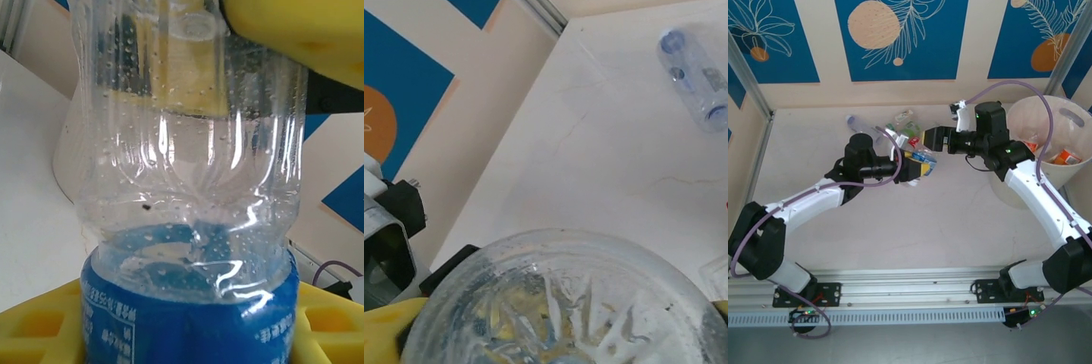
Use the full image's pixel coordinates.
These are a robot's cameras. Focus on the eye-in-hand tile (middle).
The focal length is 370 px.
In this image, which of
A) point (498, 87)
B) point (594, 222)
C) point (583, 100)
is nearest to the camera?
point (594, 222)

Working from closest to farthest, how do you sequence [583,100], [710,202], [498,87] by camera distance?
[710,202] → [583,100] → [498,87]

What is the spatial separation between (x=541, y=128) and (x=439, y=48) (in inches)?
9.79

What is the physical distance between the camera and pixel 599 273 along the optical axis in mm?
83

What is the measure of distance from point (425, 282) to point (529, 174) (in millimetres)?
478

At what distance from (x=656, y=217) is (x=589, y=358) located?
15.27 inches

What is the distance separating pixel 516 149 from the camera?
719mm

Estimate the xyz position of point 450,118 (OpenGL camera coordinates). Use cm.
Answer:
(-19.2, 12.8, -76.3)

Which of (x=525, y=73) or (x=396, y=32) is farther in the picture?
(x=525, y=73)

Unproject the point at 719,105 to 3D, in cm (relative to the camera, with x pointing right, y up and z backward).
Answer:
(19.3, 8.5, -40.2)

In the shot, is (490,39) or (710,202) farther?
(490,39)

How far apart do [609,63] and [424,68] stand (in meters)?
0.34

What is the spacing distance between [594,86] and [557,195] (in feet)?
0.68

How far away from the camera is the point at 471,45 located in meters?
0.76

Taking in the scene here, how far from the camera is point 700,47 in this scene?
49.5 cm

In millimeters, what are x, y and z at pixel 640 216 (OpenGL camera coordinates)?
(119, -43, -461)

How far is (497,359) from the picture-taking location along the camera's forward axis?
0.08m

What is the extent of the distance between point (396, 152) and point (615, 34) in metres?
0.46

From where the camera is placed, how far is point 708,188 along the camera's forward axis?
1.358 feet

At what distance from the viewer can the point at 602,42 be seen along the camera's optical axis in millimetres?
683

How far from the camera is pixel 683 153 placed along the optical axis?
458 mm

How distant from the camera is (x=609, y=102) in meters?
0.59

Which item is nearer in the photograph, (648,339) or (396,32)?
(648,339)
